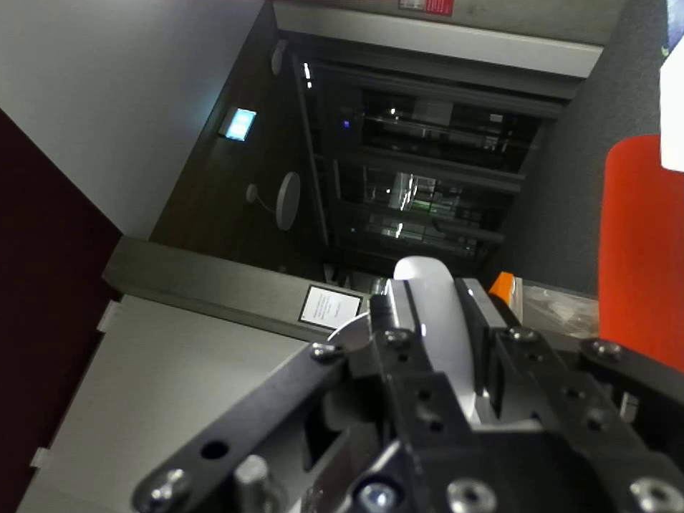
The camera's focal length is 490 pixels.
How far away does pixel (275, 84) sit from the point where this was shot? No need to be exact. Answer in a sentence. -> Relative to the camera, pixel (275, 84) sits at a depth of 444 centimetres.
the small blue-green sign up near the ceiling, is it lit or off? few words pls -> Lit up
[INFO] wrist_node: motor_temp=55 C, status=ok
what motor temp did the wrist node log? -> The wrist node logged a motor temp of 55 C.
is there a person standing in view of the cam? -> No, there's nobody visible in the photo.
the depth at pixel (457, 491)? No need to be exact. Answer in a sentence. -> From where the picture was taken, pixel (457, 491) is about 7 centimetres away.
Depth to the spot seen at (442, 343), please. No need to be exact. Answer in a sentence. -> The camera's distance to the spot seen at (442, 343) comes out to 15 centimetres.
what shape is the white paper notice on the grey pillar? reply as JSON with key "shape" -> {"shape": "rectangle"}
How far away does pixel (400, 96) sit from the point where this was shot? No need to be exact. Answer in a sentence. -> The range from the camera to pixel (400, 96) is 504 centimetres.
